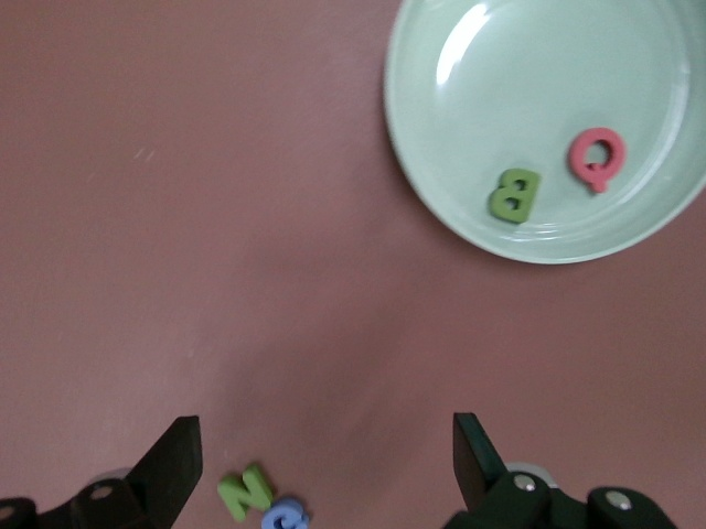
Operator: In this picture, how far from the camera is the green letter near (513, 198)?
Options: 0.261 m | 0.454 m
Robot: 0.261 m
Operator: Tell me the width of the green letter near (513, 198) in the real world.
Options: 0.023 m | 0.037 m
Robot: 0.023 m
